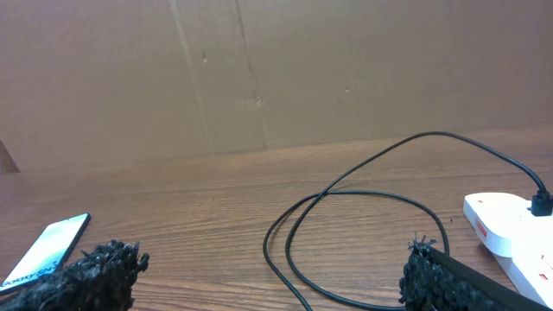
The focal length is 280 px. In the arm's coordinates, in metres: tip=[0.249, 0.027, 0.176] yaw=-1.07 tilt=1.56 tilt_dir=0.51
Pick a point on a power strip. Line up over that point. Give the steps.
Power strip: at (513, 232)
Going straight down, the gripper lands: below the image
Error right in the image: about 0.198 m
Error up in the image: about 0.133 m
Image right, in the arm's axes = (cos(yaw), sin(yaw)) = (cos(-1.07), sin(-1.07)) = (0.480, -0.877)
Image up, in the arm's axes = (-sin(yaw), cos(yaw)) = (0.877, 0.480)
Move = error right * image right + error up * image up = 0.198 * (0.480, -0.877) + 0.133 * (0.877, 0.480) = (0.212, -0.110) m
Goal = tip + move = (0.249, 0.027) + (0.212, -0.110) = (0.461, -0.083) m
Distance to move = sqrt(0.212^2 + (-0.110)^2) = 0.239 m
Lined up before moving (within 0.02 m)? 0.239 >= 0.02, so no
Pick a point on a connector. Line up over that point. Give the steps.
Connector: at (542, 199)
Going straight down, the gripper lands: below the image
Error right in the image: about 0.223 m
Error up in the image: about 0.140 m
Image right, in the arm's axes = (cos(yaw), sin(yaw)) = (cos(-1.07), sin(-1.07)) = (0.480, -0.877)
Image up, in the arm's axes = (-sin(yaw), cos(yaw)) = (0.877, 0.480)
Move = error right * image right + error up * image up = 0.223 * (0.480, -0.877) + 0.140 * (0.877, 0.480) = (0.230, -0.128) m
Goal = tip + move = (0.249, 0.027) + (0.230, -0.128) = (0.479, -0.101) m
Distance to move = sqrt(0.230^2 + (-0.128)^2) = 0.263 m
Lined up before moving (within 0.02 m)? 0.263 >= 0.02, so no
